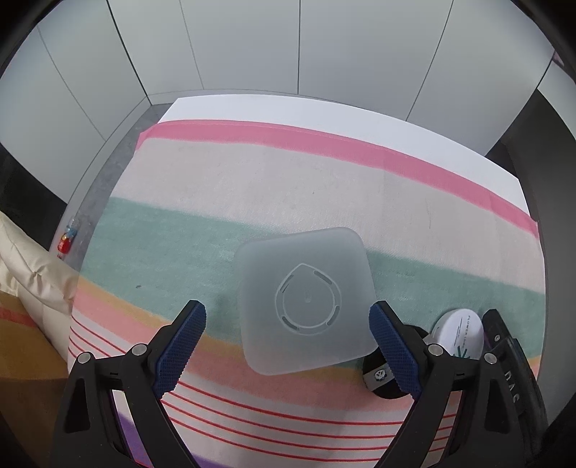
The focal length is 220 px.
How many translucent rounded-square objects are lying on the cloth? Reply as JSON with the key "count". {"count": 1}
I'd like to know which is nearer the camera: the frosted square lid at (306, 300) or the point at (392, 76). The frosted square lid at (306, 300).
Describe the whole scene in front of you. A cloth with pink, green, orange and red stripes is spread over a flat surface, with a translucent, rounded-square object marked with a teardrop-shaped outline lying on it. Beside that are a dark round object with a pale label-like patch and a small white rounded object, partly hidden by my black gripper fingers. Pale panels with thin seams stand behind the cloth, and a brown object shows at the left edge.
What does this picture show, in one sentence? It shows my black gripper fingers reaching over a striped, multicoloured cloth that holds a frosted rounded-square object and a couple of smaller round items.
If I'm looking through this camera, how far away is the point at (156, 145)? 0.198m.
